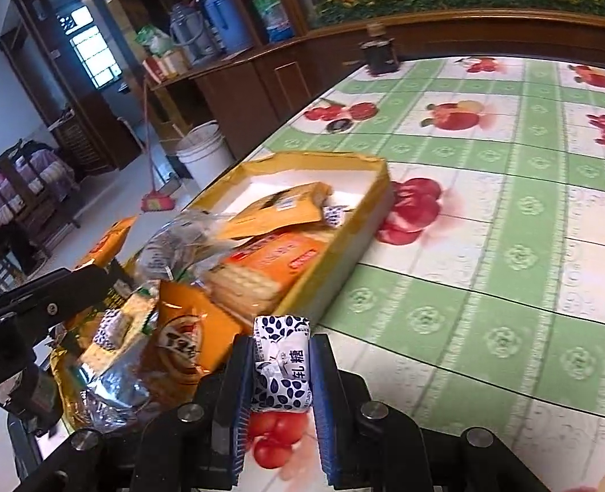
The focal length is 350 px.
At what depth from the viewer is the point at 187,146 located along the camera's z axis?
1.926 meters

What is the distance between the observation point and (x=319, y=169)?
326 millimetres

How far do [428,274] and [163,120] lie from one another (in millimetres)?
2308

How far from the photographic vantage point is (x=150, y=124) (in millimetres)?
2210

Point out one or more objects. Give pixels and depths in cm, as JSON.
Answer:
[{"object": "small wrapped candy", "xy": [282, 364], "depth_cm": 11.1}, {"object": "worktop", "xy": [526, 261], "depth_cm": 20.9}, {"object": "tray", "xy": [361, 226], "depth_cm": 25.1}, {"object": "white bucket", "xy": [206, 152], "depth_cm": 186.2}]

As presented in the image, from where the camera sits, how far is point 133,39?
1.653m

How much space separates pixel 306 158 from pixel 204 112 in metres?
1.953

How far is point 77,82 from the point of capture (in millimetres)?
2778

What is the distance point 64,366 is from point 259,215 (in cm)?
21.8

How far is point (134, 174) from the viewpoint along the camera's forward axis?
309.0 centimetres

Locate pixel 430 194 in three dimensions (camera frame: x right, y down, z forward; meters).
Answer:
(0.112, -0.045, 0.292)

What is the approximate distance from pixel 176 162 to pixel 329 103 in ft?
6.959

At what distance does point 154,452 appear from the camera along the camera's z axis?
58mm

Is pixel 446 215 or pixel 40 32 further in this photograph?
pixel 40 32

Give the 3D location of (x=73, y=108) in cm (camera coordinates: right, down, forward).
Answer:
(-238.0, -147.8, 293.5)

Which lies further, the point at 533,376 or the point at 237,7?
the point at 237,7

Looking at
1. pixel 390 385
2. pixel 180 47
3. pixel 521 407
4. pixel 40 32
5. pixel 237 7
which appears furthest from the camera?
pixel 40 32

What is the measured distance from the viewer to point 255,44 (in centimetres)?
142.8
